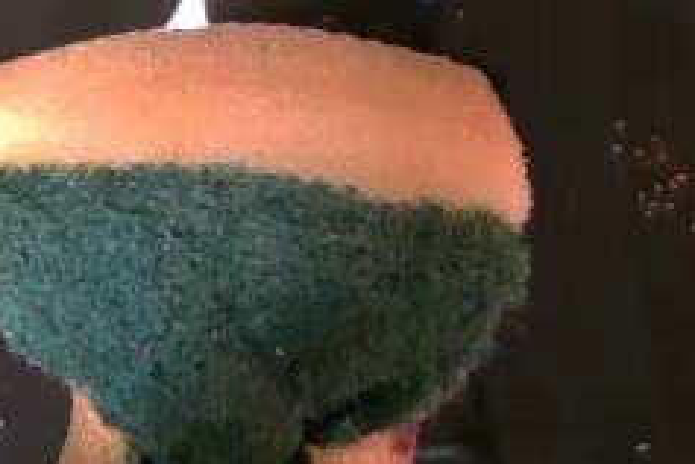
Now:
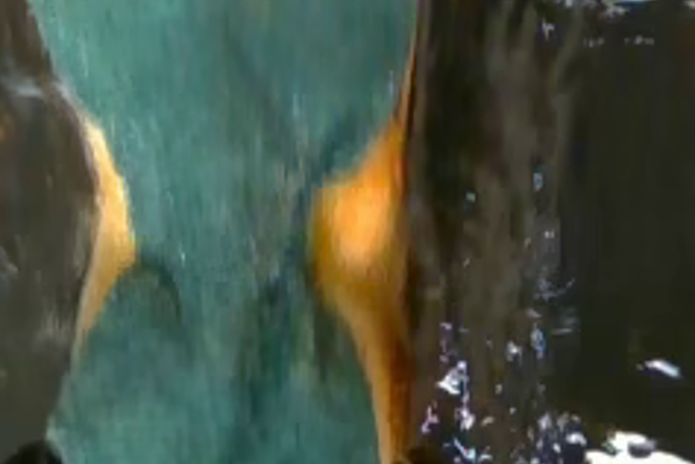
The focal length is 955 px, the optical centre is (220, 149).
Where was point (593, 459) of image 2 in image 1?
hidden
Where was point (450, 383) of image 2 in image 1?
hidden
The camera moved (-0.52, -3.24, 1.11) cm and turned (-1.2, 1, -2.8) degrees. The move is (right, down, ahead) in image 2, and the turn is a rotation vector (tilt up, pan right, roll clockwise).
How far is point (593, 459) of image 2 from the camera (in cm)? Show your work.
Match in image 1: hidden, so can't triangulate
Depth by eye ≈ 15.8 cm
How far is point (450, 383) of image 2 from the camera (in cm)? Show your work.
Match in image 1: hidden, so can't triangulate
Depth by eye ≈ 15.7 cm
